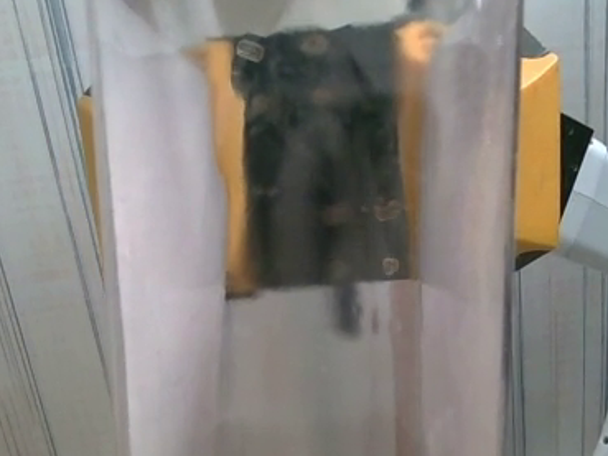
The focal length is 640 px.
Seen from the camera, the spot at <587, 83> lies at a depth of 64.7 cm.
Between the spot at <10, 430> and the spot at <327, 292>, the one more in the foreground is the spot at <327, 292>.
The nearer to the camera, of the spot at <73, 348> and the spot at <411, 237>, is the spot at <411, 237>.
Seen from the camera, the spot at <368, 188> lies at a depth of 6.8 cm.
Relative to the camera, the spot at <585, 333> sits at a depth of 71.1 cm.
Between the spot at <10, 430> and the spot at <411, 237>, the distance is 72.0 cm.
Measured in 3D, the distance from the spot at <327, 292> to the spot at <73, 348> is 64.8 cm.
